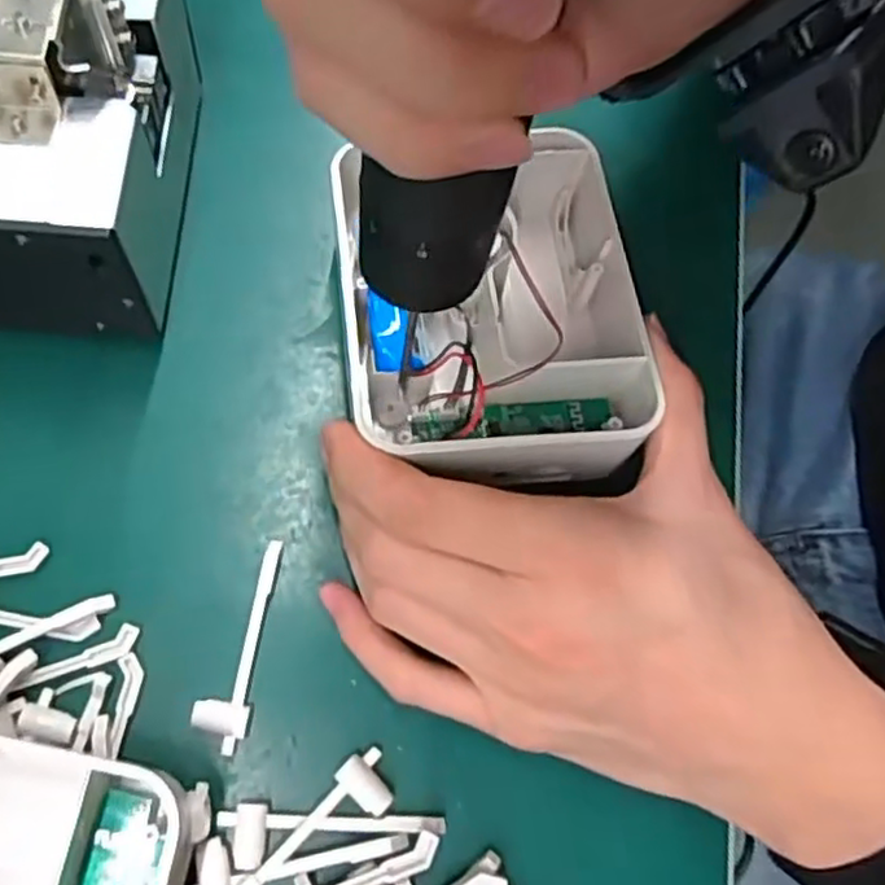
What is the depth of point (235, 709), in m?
0.28
